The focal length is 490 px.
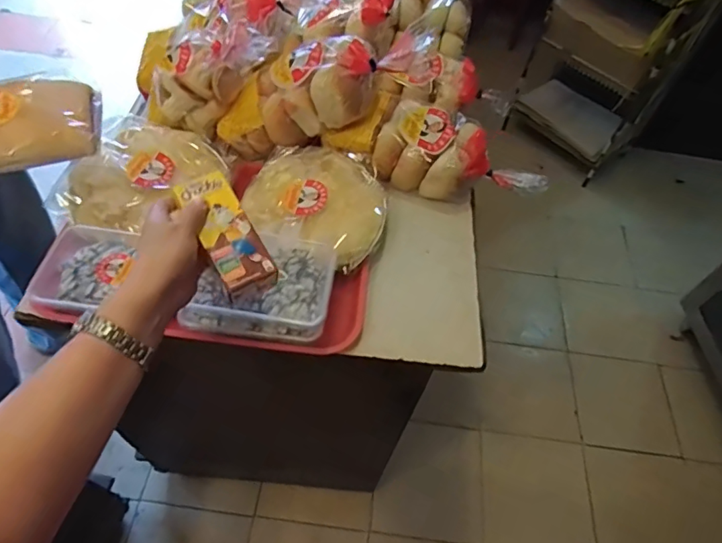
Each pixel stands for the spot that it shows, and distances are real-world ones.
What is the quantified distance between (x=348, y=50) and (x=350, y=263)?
0.30 m

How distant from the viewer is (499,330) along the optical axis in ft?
5.46

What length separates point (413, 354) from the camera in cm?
62.6

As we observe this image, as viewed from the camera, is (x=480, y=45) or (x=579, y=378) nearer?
(x=579, y=378)

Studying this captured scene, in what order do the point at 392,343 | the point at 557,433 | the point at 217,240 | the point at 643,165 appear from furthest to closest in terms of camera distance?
1. the point at 643,165
2. the point at 557,433
3. the point at 392,343
4. the point at 217,240

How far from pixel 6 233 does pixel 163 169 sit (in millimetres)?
629

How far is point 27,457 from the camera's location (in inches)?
13.77

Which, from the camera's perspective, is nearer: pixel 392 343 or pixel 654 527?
pixel 392 343

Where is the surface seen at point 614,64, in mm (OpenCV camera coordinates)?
(883, -722, 1707)

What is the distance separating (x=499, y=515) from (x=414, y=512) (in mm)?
228

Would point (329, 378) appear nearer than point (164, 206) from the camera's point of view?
No

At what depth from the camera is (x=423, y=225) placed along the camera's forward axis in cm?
75.6

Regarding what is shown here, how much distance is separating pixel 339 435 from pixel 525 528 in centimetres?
54.6

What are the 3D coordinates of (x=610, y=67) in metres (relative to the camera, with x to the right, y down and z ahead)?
(0.880, -0.719, 1.729)

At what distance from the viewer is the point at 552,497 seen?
1.33 metres

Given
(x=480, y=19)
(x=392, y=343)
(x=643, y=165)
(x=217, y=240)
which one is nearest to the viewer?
(x=217, y=240)

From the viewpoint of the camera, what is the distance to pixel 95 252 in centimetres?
62.7

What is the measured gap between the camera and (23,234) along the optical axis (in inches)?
42.89

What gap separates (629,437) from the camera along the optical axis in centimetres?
141.3

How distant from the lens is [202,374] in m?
1.30

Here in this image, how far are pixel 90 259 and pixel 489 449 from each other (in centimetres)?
118.5

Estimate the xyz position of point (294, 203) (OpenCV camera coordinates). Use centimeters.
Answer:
(-9.2, -9.4, 68.1)

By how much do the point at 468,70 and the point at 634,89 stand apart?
1206 mm
